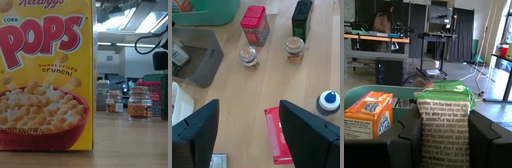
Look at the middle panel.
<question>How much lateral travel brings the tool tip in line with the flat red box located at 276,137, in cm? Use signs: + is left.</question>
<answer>-4.6</answer>
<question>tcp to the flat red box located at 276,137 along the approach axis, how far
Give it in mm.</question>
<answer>81</answer>
